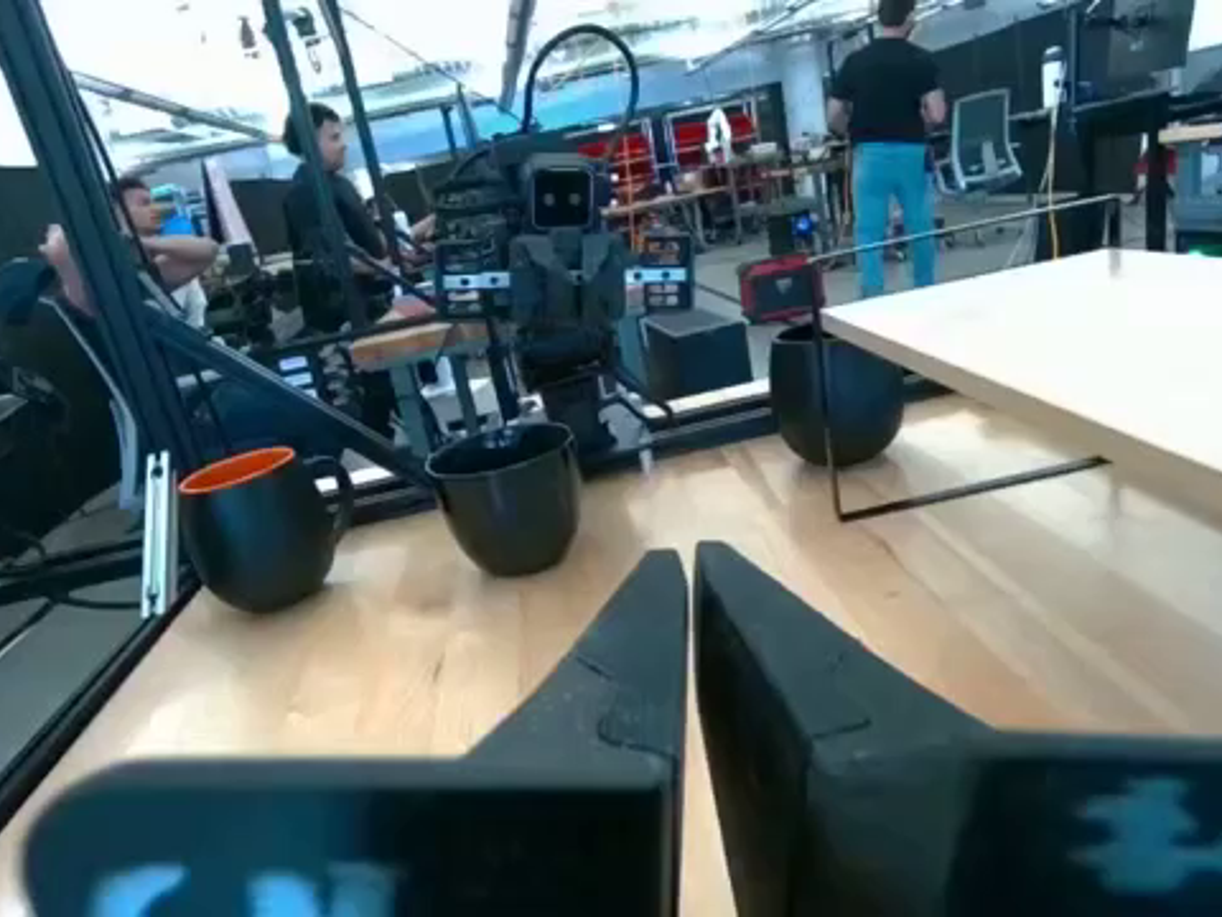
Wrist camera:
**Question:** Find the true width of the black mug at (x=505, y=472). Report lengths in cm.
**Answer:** 9.7

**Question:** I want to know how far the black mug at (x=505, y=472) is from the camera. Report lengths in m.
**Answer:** 0.554

